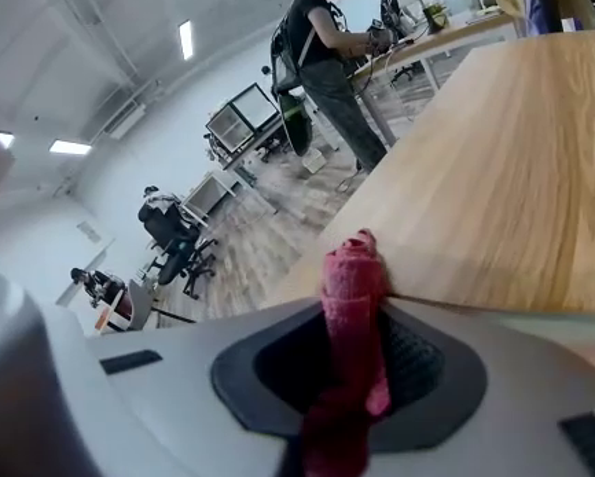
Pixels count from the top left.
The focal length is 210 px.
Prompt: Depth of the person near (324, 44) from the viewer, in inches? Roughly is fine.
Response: around 30 in

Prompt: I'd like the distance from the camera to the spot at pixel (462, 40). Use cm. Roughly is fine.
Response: around 39 cm

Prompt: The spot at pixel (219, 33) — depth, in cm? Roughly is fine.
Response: around 339 cm

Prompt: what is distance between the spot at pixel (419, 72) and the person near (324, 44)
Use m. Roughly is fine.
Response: around 3.01 m

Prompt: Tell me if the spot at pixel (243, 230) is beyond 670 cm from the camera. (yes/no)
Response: no

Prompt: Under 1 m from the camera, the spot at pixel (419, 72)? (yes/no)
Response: no

